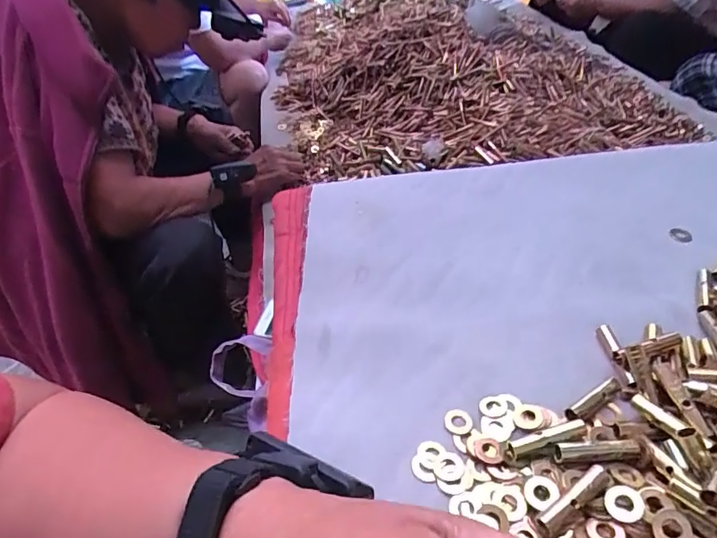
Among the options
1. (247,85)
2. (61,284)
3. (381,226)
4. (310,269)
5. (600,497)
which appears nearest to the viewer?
(600,497)

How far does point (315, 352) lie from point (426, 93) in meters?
0.816

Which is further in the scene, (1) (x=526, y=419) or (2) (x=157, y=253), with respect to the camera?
(2) (x=157, y=253)

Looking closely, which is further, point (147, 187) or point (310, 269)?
point (147, 187)

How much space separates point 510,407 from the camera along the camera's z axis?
0.293 m

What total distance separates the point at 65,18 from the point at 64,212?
0.800ft

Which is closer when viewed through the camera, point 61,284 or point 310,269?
point 310,269

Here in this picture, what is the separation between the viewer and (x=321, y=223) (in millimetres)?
419

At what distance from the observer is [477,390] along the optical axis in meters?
0.305

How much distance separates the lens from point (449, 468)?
0.268 meters

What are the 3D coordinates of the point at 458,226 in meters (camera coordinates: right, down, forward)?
(0.082, -0.035, 0.410)

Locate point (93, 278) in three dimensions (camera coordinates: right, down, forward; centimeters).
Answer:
(-38.2, 1.4, 71.6)

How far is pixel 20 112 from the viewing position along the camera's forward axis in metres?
0.640

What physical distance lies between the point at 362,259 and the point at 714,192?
0.342 meters

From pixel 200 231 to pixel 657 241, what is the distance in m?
0.576

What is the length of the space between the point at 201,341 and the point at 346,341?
18.49 inches

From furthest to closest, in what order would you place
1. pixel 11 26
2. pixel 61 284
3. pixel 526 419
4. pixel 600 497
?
pixel 61 284 → pixel 11 26 → pixel 526 419 → pixel 600 497

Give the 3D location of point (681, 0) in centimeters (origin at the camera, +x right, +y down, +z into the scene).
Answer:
(94.7, -78.7, 145.4)

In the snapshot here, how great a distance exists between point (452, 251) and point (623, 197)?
0.179 meters

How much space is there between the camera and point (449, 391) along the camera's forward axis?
30.3cm

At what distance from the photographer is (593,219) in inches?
16.62

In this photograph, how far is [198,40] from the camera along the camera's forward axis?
1.206 m

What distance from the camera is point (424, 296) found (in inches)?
14.20
